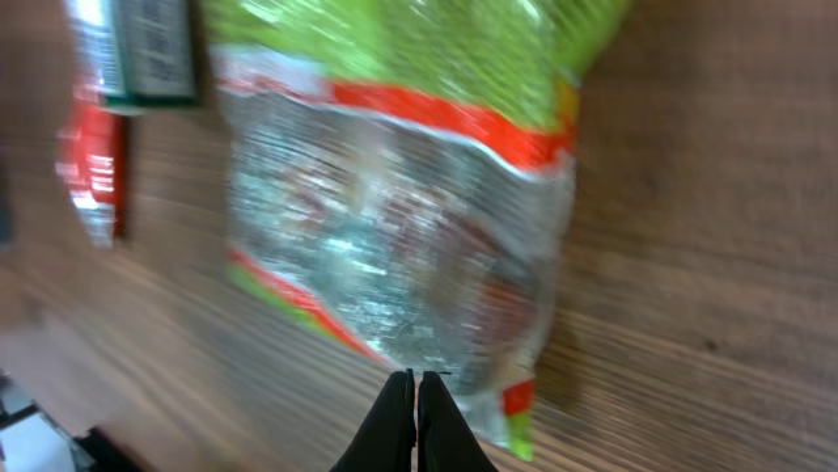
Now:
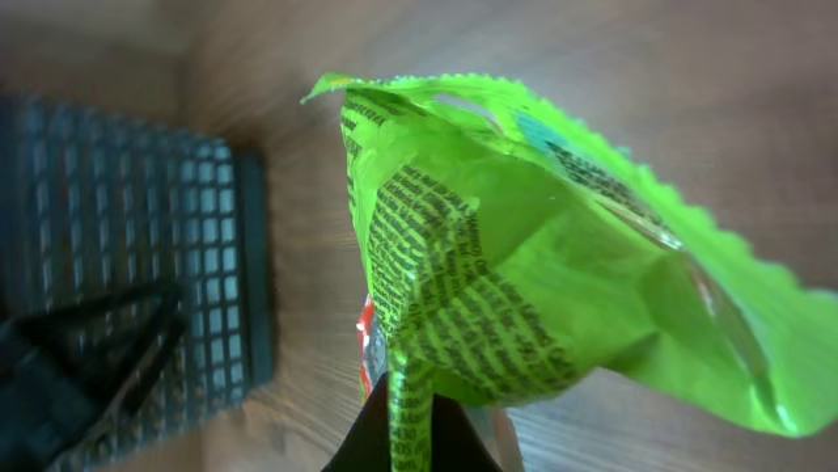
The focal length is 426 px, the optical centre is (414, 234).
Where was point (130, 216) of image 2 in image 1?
out of view
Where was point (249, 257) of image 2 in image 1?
out of view
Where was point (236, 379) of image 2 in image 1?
out of view
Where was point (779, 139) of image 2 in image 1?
out of view
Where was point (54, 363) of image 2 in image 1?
out of view
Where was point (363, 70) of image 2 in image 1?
out of view
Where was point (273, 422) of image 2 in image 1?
[24, 292]
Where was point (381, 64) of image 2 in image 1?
out of view
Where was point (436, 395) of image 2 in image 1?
on the gripper
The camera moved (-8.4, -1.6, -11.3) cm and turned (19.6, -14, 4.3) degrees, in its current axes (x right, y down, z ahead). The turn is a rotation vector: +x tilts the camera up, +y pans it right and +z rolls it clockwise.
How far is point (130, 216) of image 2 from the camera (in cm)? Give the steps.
Same point in image 1: out of view, so can't triangulate
Depth ≈ 43.8 cm
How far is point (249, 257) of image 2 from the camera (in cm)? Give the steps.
Same point in image 1: out of view, so can't triangulate
Depth ≈ 54.2 cm
